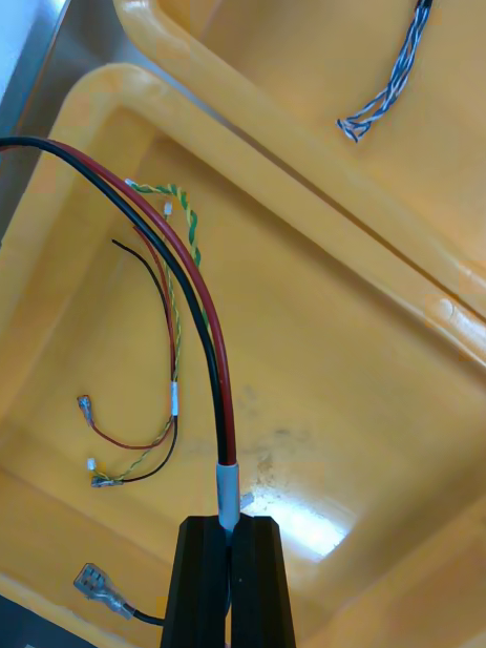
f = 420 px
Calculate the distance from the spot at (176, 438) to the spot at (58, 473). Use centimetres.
Looks like 9.9 centimetres.
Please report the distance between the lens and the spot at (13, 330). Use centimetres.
The spot at (13, 330) sits about 21.0 centimetres away.
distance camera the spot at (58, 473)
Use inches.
It's roughly 11.8 inches from the lens.
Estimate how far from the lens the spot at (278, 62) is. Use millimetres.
The spot at (278, 62) sits about 203 millimetres away.
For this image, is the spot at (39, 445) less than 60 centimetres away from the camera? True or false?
true
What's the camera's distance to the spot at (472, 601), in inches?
Looks like 9.9 inches.
